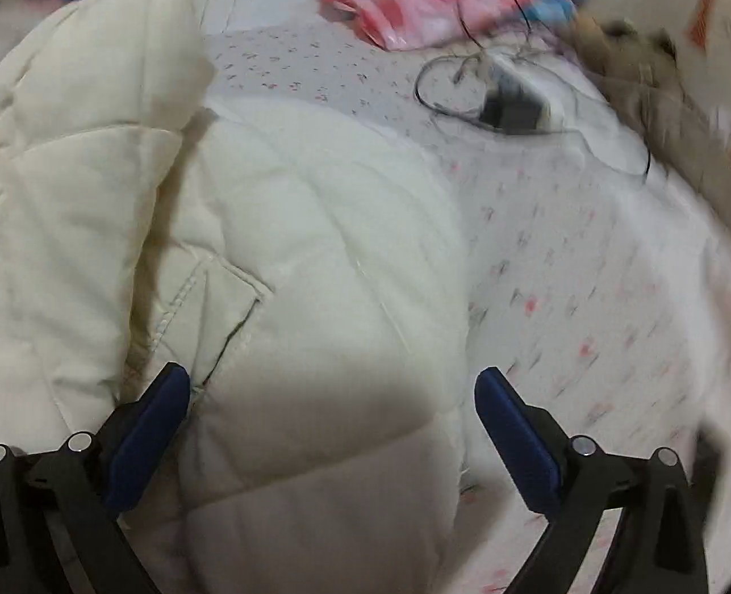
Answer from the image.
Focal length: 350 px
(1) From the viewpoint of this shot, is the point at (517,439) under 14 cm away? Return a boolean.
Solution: true
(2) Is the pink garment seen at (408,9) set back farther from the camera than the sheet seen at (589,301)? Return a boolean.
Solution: true
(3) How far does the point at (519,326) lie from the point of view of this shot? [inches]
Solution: 8.8 in
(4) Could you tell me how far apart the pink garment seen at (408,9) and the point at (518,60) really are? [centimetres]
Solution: 21.3 cm
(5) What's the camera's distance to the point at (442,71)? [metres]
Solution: 0.454 m
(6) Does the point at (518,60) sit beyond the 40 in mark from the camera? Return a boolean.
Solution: false
